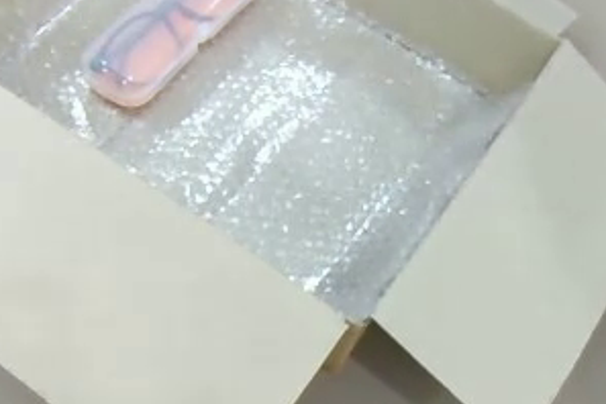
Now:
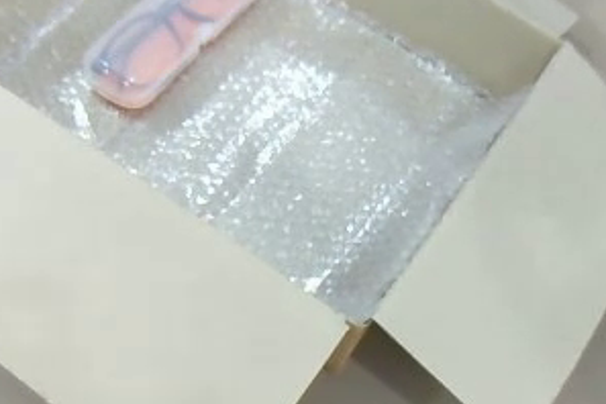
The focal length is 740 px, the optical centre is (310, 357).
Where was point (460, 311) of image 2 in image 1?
[459, 310]
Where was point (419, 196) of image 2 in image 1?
[418, 195]
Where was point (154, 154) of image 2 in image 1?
[152, 152]
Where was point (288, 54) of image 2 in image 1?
[287, 52]
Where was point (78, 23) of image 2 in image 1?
[77, 22]
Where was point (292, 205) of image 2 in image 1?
[291, 203]
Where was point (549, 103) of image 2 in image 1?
[549, 101]
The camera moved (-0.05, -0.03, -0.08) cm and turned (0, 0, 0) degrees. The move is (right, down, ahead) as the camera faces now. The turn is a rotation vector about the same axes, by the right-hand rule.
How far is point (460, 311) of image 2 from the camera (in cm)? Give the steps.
In image 1: (459, 310)
Lens distortion: small
With the camera's turn undone = (459, 310) rotated by (0, 0, 0) degrees = (459, 310)
Disparity in x = 459 − 460 = -1 px, too small to triangulate
Depth ≈ 39.5 cm
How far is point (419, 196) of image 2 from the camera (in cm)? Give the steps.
In image 1: (418, 195)
Lens distortion: small
With the camera's turn undone = (418, 195) rotated by (0, 0, 0) degrees = (418, 195)
Disparity in x = 418 − 419 = -1 px, too small to triangulate
Depth ≈ 50.6 cm
